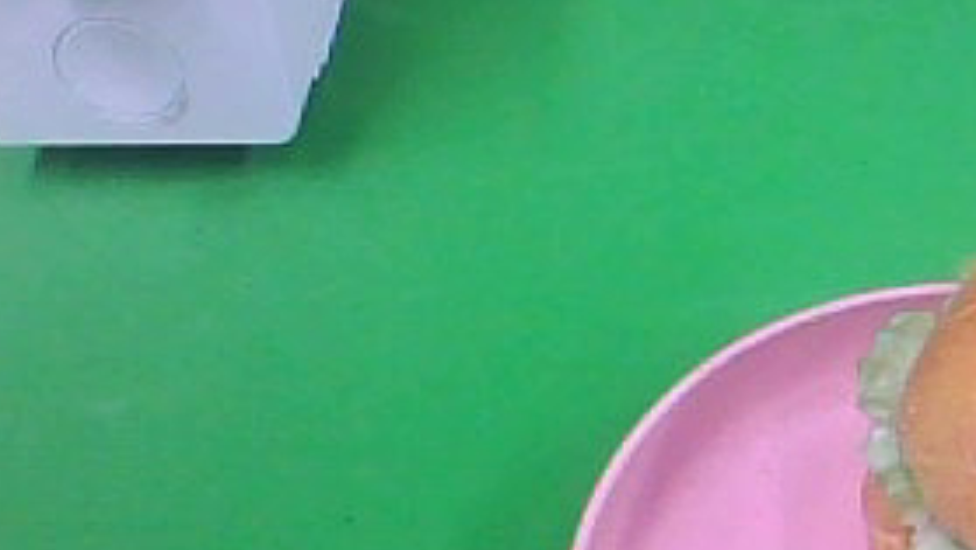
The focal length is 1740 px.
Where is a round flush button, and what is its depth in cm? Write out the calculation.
Pixel: (127, 71)
Edge pixels: (57, 70), (183, 70)
Size in pixels = 183 - 57 = 126 px
Real size ~ 3.5 cm
Depth = focal length * real size / size in pixels = 1740 * 3.5 / 126 = 48.3 cm
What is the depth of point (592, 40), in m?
0.574
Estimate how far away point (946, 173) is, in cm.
53.2
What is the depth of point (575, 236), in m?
0.513
